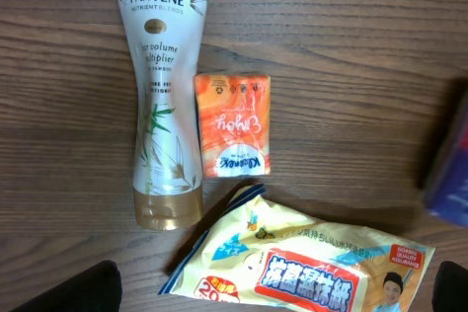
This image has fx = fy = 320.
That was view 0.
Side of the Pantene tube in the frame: left.
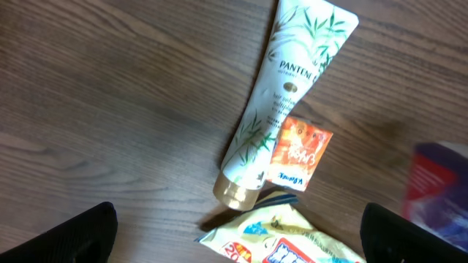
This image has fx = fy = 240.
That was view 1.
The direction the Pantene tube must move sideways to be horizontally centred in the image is left.
